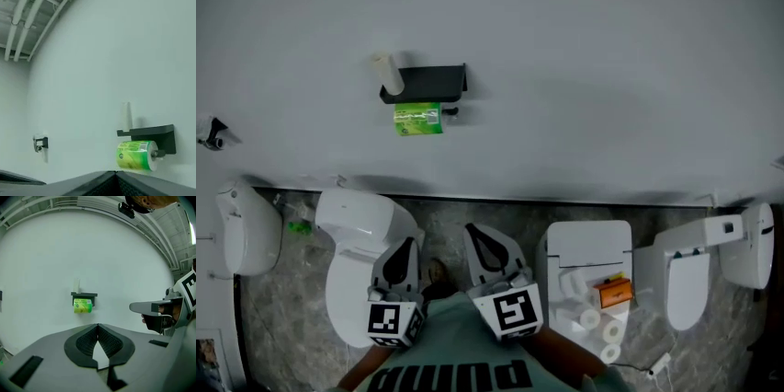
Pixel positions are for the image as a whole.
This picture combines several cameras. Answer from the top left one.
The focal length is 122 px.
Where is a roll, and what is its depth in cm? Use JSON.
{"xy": [136, 156], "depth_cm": 31.3}
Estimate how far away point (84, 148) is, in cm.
66.4
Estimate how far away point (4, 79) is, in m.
1.675
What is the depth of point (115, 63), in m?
0.549
